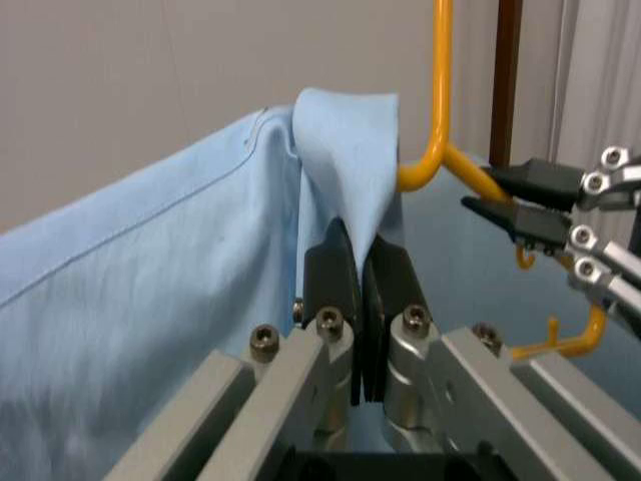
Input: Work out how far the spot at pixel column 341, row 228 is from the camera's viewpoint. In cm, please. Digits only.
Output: 13.0
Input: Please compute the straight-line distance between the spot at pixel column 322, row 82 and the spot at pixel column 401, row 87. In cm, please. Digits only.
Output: 20.9
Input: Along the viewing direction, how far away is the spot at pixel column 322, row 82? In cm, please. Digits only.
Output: 69.0
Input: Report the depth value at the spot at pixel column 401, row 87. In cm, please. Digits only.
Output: 77.4
